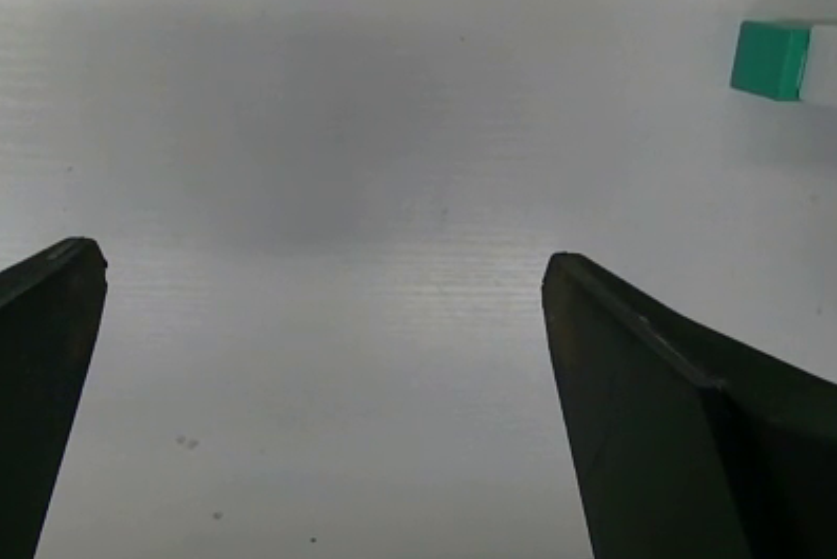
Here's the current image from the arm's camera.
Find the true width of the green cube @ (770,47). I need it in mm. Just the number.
28
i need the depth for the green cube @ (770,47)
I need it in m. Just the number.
0.339
